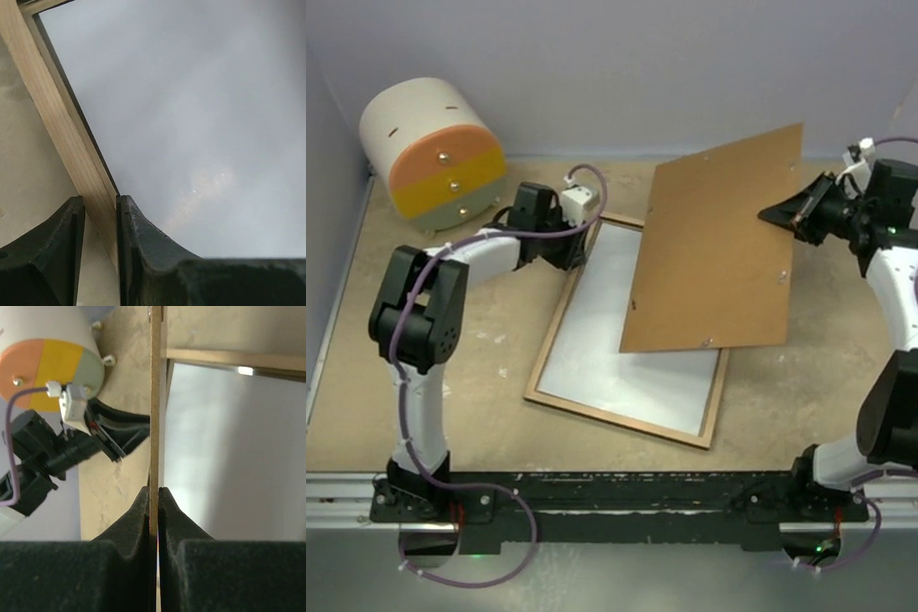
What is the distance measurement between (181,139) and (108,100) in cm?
5.1

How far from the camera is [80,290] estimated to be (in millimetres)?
158

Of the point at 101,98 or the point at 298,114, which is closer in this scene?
the point at 101,98

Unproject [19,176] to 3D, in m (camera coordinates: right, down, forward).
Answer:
(-0.077, 0.014, 0.148)

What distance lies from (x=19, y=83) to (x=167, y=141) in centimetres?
9.4

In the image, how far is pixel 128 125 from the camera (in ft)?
0.539

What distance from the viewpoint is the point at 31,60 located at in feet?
0.448

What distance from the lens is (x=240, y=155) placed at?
184 millimetres

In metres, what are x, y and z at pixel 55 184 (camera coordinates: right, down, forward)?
(-0.057, 0.018, 0.154)

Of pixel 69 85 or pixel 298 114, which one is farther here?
pixel 298 114

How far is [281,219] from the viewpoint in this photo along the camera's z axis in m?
0.192

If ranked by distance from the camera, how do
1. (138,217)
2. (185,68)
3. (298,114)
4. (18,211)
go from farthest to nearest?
1. (298,114)
2. (185,68)
3. (18,211)
4. (138,217)

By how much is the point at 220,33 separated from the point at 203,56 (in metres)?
0.019

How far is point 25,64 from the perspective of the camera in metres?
0.137

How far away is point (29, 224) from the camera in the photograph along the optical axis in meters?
0.150

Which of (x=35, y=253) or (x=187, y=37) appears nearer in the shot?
(x=35, y=253)

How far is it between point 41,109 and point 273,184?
0.152 m

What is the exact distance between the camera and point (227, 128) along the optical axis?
0.181 meters

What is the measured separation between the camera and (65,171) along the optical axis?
0.508 ft

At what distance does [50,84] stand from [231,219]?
0.449 ft

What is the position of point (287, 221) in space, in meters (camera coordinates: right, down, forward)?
(0.088, 0.045, 0.194)

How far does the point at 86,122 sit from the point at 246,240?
12.7 centimetres

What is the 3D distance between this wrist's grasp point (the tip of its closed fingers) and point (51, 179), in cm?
3.4

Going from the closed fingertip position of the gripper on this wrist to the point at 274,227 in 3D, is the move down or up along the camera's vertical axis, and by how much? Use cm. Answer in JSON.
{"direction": "down", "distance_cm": 2.3}

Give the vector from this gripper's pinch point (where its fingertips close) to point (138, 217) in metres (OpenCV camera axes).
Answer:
(0.022, -0.001, -0.036)

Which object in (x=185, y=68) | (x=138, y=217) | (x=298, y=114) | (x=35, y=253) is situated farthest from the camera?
(x=298, y=114)

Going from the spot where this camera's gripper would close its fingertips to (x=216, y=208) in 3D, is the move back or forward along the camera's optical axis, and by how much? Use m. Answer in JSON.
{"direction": "forward", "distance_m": 0.034}
